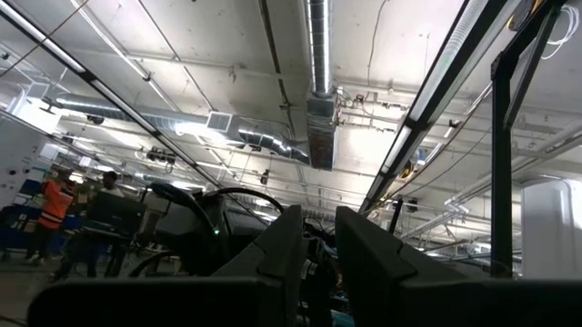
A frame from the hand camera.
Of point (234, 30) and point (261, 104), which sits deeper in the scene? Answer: That would be point (261, 104).
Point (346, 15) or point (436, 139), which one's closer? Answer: Point (346, 15).
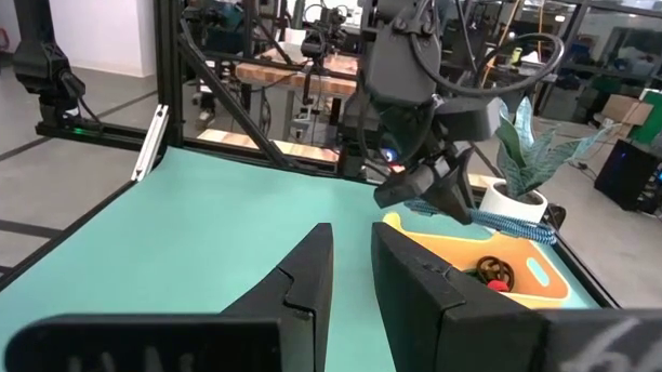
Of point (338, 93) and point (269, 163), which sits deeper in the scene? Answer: That would be point (338, 93).
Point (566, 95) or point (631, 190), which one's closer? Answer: Point (631, 190).
